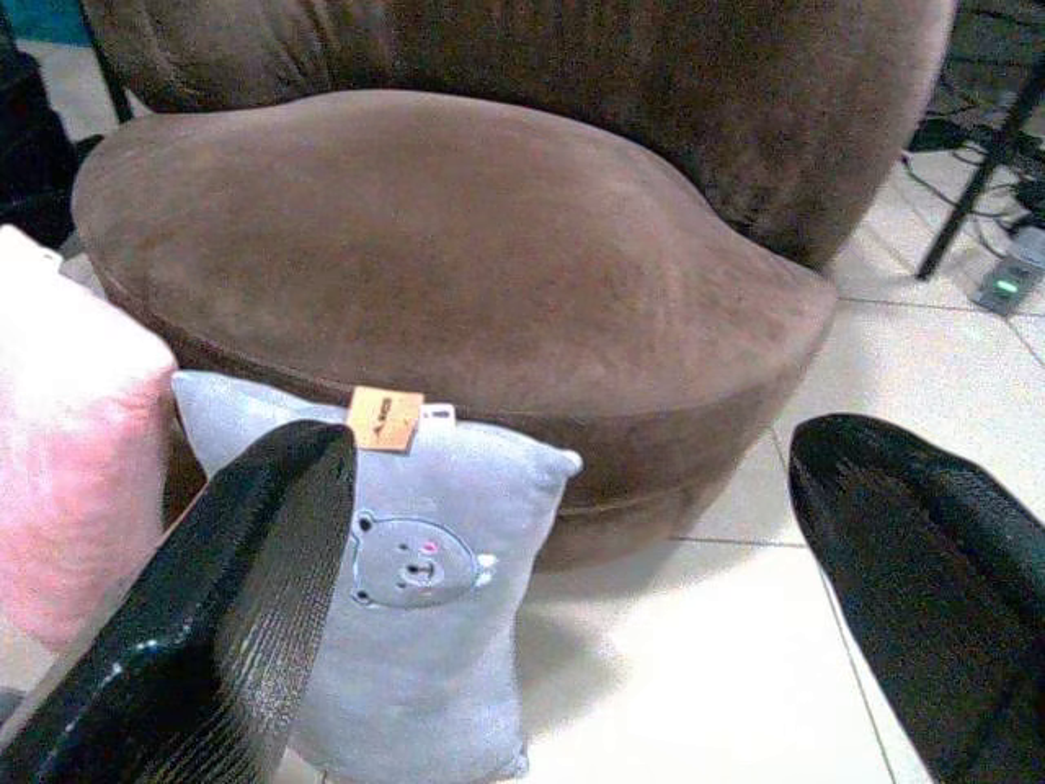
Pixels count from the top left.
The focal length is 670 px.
width of the orange tag less than 0.02 metres?
A. Yes B. No
B. No
the move from the pillow near <412, 698> to the orange tag near <382, 415> in camera left/right, up/down, forward/back?
A. 0.010 metres to the left, 0.225 metres down, 0.067 metres back B. 0.010 metres to the left, 0.225 metres up, 0.067 metres back
B. 0.010 metres to the left, 0.225 metres up, 0.067 metres back
If the fabric near <498, 260> had to go to where the orange tag near <382, 415> is, what would the move be in the camera's left/right, up/down and forward/back directions?
A. 0.076 metres to the left, 0.129 metres down, 0.123 metres back B. 0.076 metres to the left, 0.129 metres up, 0.123 metres back C. 0.076 metres to the right, 0.129 metres up, 0.123 metres back D. 0.076 metres to the right, 0.129 metres down, 0.123 metres back
A. 0.076 metres to the left, 0.129 metres down, 0.123 metres back
